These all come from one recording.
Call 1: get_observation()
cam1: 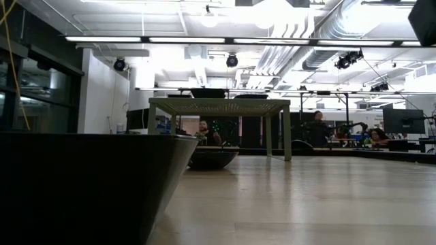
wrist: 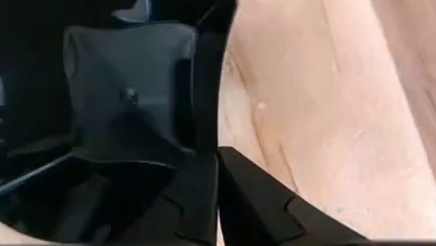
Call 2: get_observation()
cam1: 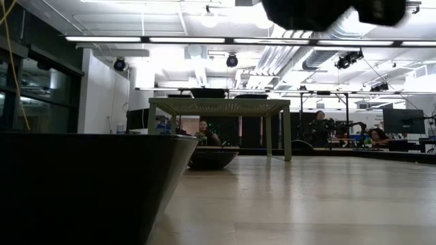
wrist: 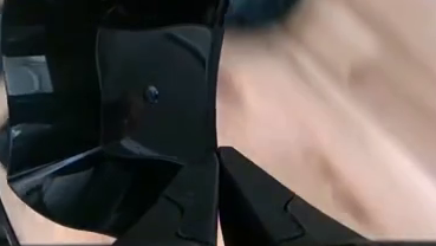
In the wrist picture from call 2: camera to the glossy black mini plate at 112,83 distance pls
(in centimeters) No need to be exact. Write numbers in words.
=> twelve centimetres
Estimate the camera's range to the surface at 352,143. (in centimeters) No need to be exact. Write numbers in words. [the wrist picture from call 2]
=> twenty-nine centimetres
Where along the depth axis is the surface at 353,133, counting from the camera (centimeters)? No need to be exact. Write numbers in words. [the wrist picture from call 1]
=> fourteen centimetres
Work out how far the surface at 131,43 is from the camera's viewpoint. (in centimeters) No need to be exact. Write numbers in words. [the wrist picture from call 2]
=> eleven centimetres
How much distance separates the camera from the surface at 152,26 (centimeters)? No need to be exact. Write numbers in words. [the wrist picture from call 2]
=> eleven centimetres
